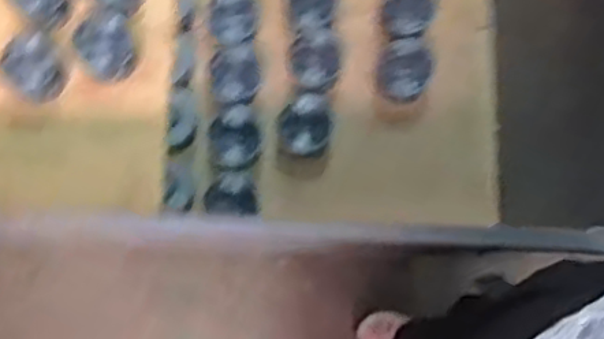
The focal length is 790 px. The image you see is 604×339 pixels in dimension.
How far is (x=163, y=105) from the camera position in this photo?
119.5cm

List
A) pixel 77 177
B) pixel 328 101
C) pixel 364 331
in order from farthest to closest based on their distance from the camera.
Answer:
pixel 364 331
pixel 328 101
pixel 77 177

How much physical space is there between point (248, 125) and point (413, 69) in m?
0.274

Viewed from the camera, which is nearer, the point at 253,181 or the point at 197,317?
the point at 253,181

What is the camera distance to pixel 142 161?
3.774 feet

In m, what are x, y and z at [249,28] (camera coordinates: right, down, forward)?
(-0.083, -0.224, 1.246)

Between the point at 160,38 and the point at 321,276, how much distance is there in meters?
0.512

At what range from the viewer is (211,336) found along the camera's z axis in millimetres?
1416

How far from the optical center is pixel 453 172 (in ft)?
4.066

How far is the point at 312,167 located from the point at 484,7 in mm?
387

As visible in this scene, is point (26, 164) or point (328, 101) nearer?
point (26, 164)

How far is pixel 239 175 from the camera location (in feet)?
3.943

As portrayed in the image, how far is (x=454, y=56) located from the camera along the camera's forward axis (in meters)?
1.269

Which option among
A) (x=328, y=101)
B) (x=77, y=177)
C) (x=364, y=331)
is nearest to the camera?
(x=77, y=177)

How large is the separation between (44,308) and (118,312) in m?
0.126

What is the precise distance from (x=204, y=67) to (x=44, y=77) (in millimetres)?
245

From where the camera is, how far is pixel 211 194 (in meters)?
1.185

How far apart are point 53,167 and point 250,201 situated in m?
0.294

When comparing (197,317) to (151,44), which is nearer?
(151,44)

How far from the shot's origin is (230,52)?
1258 mm

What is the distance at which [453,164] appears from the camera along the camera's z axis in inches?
48.91

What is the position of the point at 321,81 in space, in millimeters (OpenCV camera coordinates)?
(31, -138, 1241)

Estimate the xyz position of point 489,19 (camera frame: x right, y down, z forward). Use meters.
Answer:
(0.302, -0.241, 1.291)
